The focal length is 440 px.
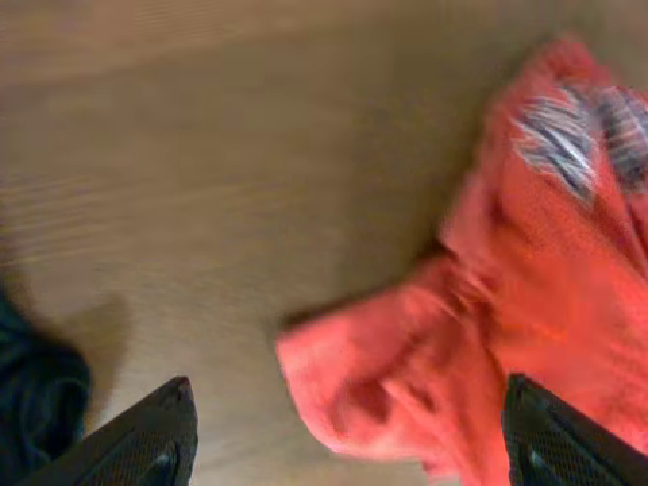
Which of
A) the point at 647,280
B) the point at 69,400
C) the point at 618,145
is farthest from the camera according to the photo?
the point at 69,400

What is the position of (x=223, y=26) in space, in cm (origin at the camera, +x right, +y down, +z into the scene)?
(-6.0, -13.0, 26.6)

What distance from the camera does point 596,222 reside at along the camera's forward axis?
20.1cm

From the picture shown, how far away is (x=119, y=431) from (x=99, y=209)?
0.232 m

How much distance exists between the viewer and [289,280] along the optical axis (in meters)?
0.283

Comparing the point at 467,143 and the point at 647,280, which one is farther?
the point at 467,143

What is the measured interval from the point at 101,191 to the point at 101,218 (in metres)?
0.016

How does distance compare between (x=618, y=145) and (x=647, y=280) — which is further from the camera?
(x=618, y=145)

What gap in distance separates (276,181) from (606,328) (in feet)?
0.642

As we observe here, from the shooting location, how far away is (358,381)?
0.285 metres

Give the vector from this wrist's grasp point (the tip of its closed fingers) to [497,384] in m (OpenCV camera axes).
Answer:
(0.084, 0.039, 0.125)

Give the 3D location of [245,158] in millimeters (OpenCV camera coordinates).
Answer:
(-48, -52, 274)

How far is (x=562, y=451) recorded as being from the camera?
6.8cm

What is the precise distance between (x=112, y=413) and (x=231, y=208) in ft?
0.497

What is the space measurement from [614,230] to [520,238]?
45mm

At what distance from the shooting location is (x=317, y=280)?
284 millimetres

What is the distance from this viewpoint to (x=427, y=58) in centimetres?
27.3

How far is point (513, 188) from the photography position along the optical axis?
21.7 centimetres

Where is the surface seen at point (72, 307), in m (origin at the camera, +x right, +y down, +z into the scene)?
(-0.154, 0.040, 0.278)

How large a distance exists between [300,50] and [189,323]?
0.183 meters

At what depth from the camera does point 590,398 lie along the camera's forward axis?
0.192 meters

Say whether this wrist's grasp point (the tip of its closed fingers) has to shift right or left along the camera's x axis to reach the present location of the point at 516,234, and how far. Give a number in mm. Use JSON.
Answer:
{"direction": "right", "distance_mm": 90}

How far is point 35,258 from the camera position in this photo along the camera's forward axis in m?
0.274

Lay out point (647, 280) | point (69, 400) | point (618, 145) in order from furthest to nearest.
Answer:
point (69, 400) > point (618, 145) > point (647, 280)

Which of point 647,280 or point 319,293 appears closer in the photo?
point 647,280

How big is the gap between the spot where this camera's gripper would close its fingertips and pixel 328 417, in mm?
201

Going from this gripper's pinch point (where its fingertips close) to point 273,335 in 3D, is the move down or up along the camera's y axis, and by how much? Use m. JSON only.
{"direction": "down", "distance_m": 0.026}
